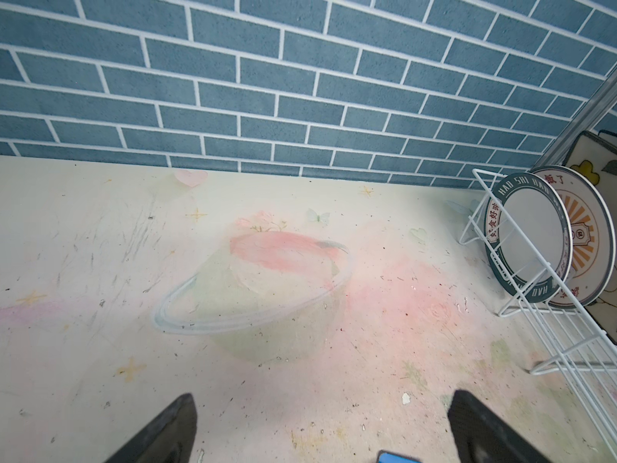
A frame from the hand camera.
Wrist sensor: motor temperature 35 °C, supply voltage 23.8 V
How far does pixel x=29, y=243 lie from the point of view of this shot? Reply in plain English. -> Depth: 13.1 inches.
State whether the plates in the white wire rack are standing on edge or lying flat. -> standing on edge
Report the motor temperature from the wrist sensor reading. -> The motor temperature is 35 °C.
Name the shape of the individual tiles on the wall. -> rectangular, like bricks
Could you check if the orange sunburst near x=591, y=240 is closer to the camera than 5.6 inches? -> No.
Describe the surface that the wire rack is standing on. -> a scuffed white surface with faded planet and star designs
